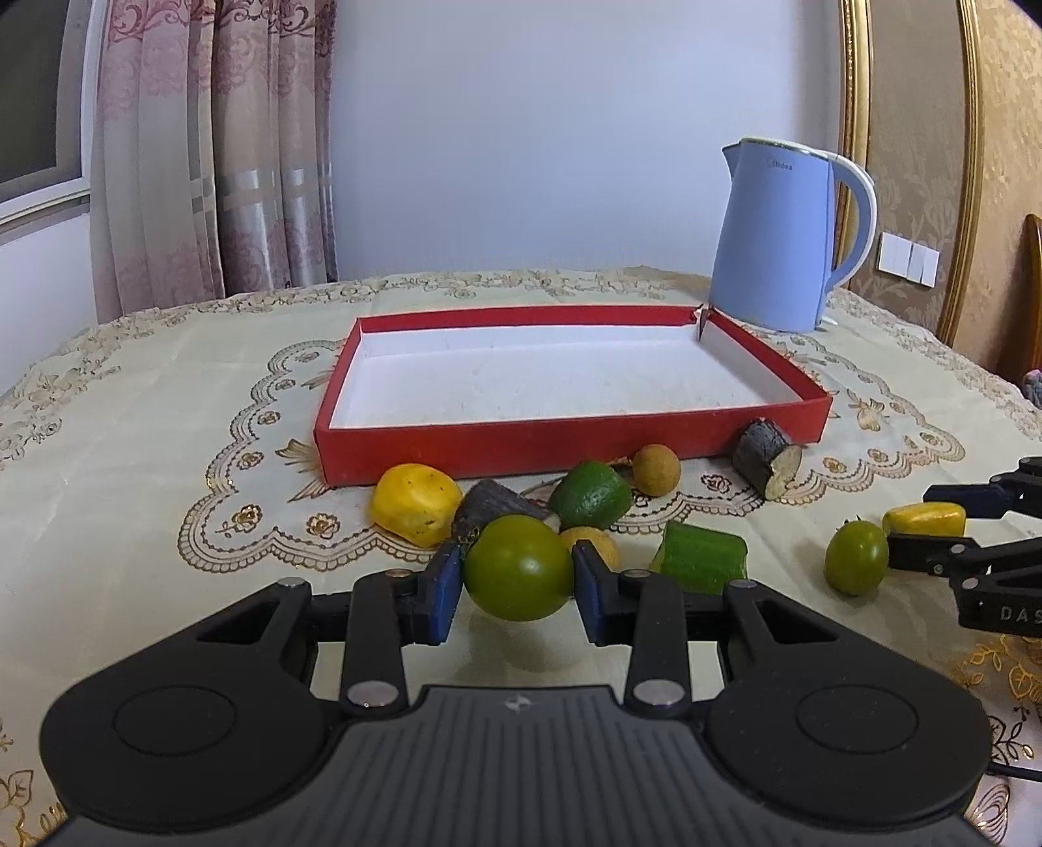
In order to be centred horizontally, the dark-barked stub would have to be shifted to the left.
With the dark-barked stub as the reference, the green tomato at pixel 518,567 lies to the left in the picture.
versus the green chunk, the green tomato at pixel 518,567 in camera depth: closer
